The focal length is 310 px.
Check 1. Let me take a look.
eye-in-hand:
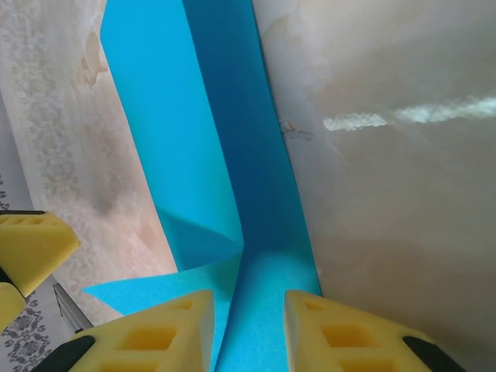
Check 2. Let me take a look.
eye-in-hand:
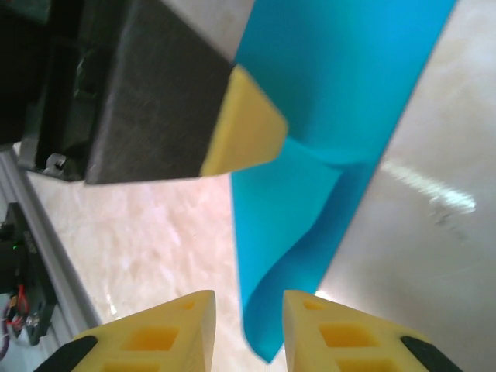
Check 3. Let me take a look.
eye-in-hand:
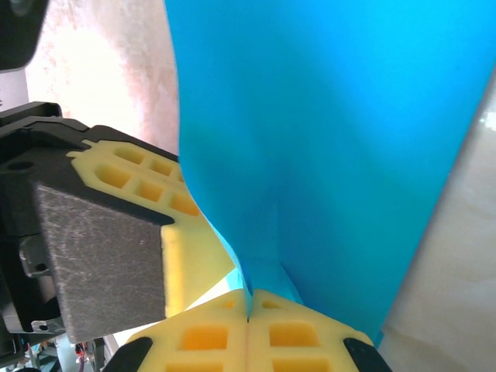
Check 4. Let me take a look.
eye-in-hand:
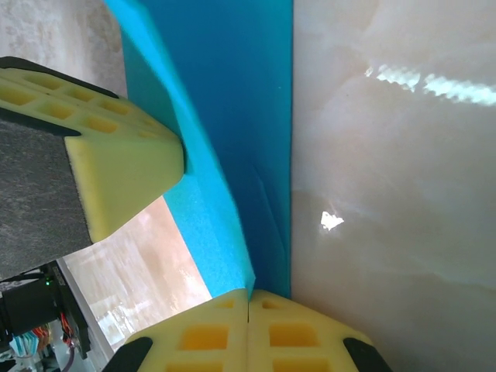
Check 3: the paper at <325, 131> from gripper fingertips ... 2.2 inches.
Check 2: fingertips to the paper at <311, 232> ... 1.8 inches.
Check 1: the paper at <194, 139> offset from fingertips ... Left: 0.8 inches, then up: 1.5 inches, then forward: 1.8 inches.
